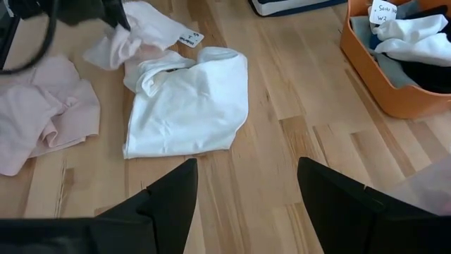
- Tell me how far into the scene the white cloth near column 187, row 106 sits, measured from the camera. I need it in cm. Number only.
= 32
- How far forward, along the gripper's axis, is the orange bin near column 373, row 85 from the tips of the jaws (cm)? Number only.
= 24
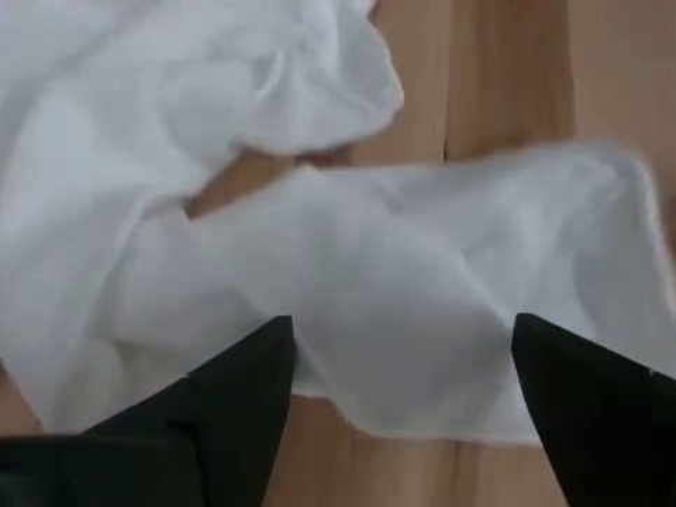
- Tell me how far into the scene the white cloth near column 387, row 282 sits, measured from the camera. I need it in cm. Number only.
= 12
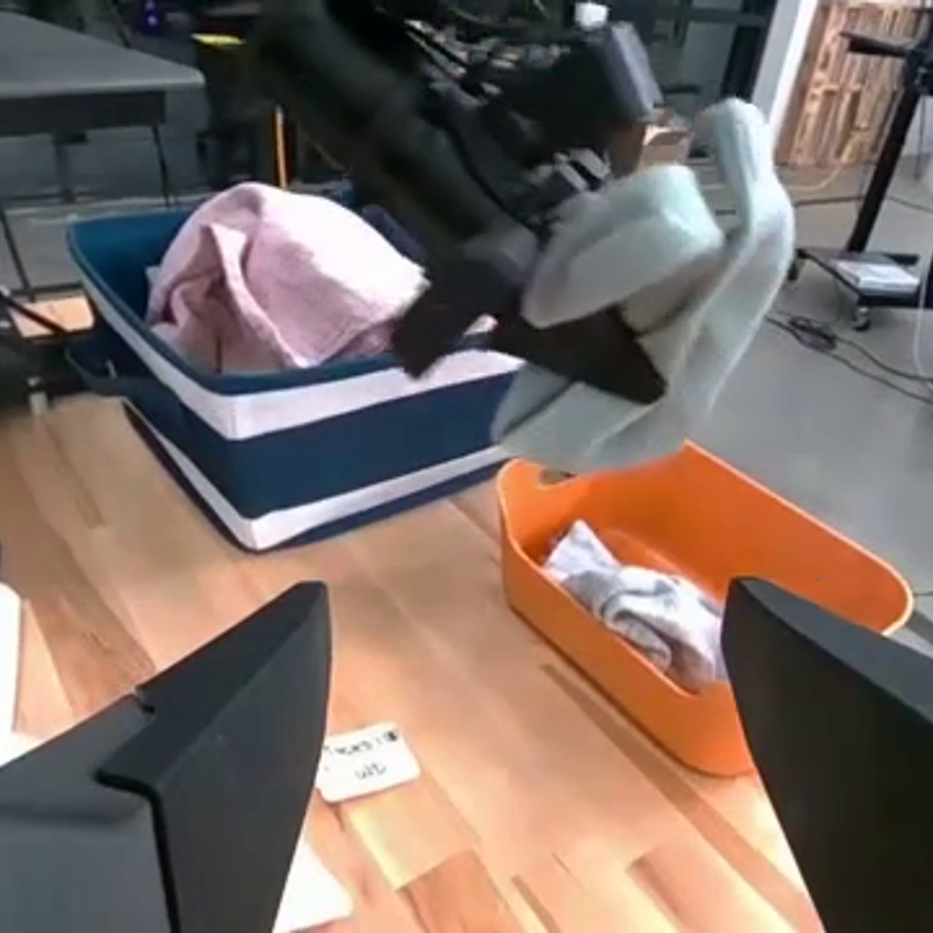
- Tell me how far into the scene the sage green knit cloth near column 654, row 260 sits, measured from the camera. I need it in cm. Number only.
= 27
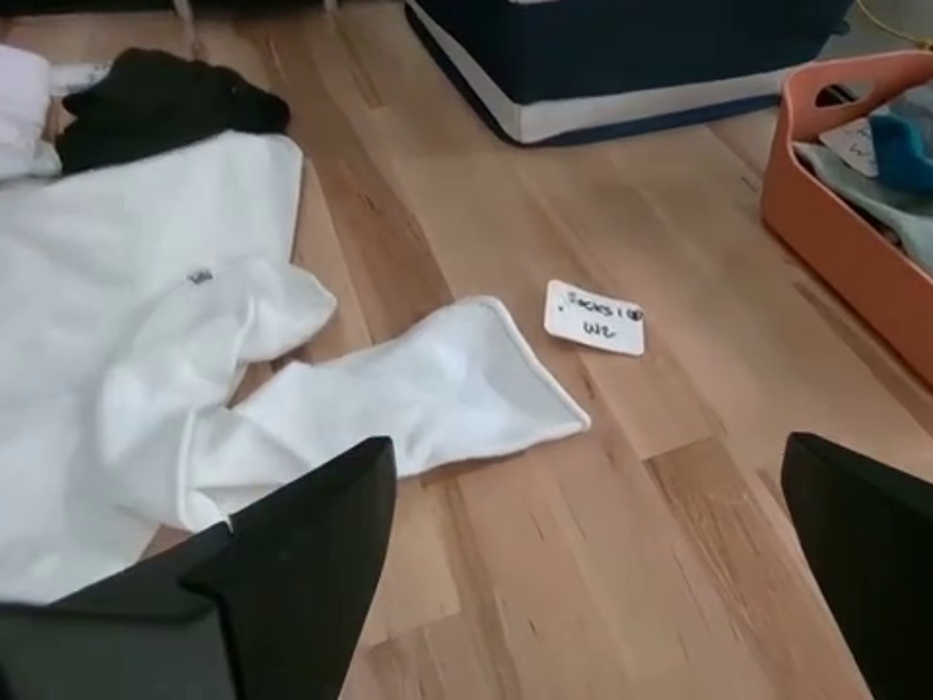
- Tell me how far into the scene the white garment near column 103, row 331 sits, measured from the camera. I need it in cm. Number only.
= 27
